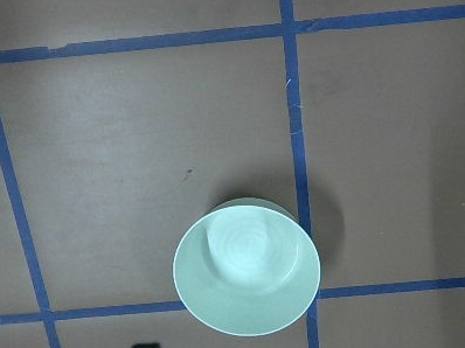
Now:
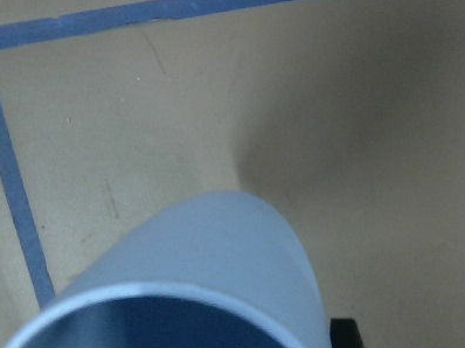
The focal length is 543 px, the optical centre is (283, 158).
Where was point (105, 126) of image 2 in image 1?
out of view
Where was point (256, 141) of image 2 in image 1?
out of view
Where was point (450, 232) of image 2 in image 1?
out of view
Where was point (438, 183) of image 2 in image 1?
out of view
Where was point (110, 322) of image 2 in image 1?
out of view
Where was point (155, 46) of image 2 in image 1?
out of view
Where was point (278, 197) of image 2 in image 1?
out of view
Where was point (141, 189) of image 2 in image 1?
out of view
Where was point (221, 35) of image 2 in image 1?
out of view
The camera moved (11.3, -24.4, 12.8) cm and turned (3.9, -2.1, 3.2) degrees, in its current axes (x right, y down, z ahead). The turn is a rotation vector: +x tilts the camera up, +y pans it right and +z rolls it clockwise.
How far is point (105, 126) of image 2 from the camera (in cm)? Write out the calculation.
Same point in image 1: out of view, so can't triangulate
Depth by eye ~ 24.4 cm
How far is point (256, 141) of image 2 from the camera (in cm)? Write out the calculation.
Same point in image 1: out of view, so can't triangulate
Depth by eye ~ 24.4 cm
